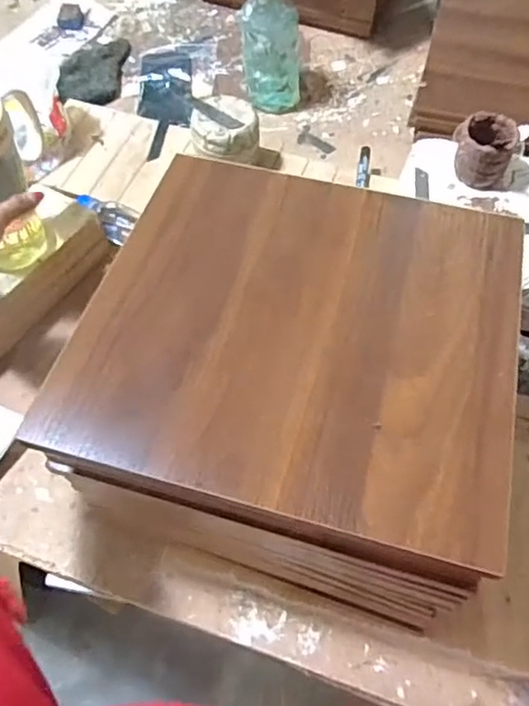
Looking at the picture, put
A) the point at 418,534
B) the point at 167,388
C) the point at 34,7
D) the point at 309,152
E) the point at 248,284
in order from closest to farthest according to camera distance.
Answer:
the point at 418,534, the point at 167,388, the point at 248,284, the point at 309,152, the point at 34,7

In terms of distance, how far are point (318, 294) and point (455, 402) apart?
0.13m

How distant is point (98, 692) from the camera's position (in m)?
1.32

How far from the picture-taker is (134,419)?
1.381ft

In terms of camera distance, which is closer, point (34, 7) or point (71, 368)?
point (71, 368)

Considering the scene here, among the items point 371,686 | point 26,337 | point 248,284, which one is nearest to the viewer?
point 248,284

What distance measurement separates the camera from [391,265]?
500mm

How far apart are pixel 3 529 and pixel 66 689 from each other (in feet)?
3.06

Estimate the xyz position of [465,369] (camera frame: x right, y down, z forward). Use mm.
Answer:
(149, 12, 442)

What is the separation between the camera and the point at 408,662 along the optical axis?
0.55m

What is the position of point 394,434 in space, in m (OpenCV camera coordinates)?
(0.090, 0.056, 0.414)

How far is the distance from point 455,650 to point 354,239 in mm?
387

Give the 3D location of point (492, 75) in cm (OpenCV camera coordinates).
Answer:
(33.9, -41.3, 88.2)

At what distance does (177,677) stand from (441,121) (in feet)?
4.00

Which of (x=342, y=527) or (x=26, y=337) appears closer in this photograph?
(x=342, y=527)

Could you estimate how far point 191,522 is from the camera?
60.5cm

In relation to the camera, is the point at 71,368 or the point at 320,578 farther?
the point at 320,578

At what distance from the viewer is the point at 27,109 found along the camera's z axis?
0.66 metres

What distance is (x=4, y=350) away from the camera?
0.70 meters

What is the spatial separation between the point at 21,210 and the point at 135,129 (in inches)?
14.88

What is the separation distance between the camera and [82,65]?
3.244 ft

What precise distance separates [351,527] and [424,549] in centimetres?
4.6

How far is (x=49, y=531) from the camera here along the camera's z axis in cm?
61.8
